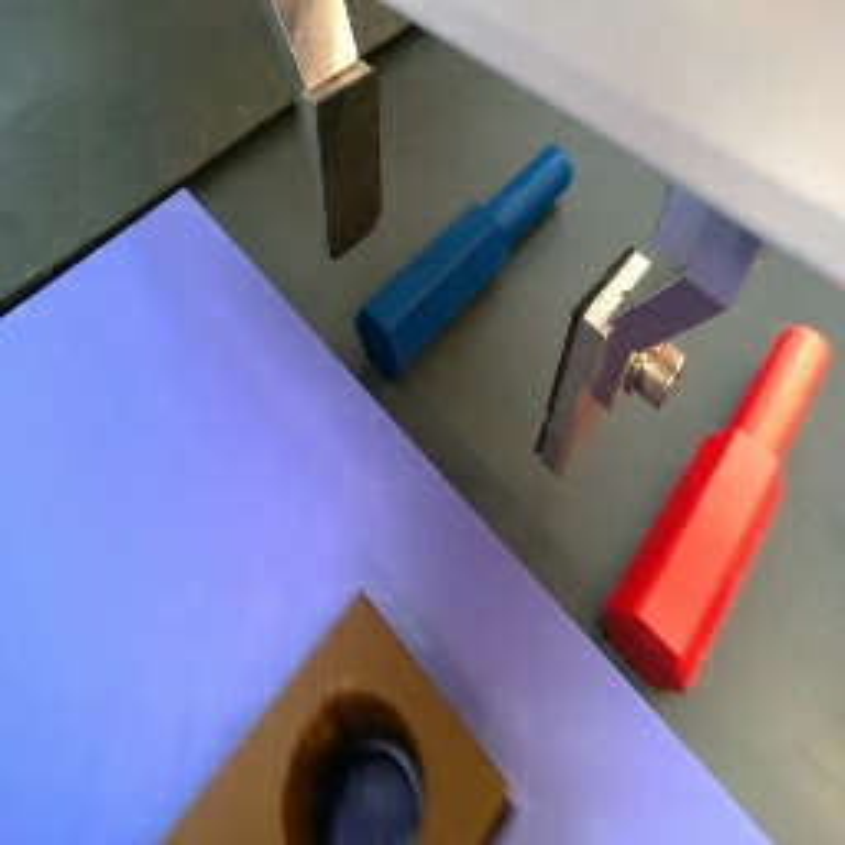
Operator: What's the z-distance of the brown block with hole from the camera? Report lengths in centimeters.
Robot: 7.4
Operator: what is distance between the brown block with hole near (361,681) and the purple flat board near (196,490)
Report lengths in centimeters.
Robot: 4.6
